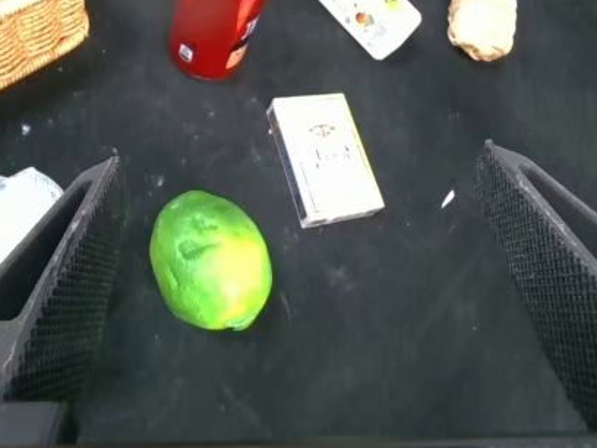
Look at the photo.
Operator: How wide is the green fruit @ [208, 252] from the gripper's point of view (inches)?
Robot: 2.4 inches
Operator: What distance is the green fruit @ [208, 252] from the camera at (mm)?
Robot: Somewhere near 247 millimetres.
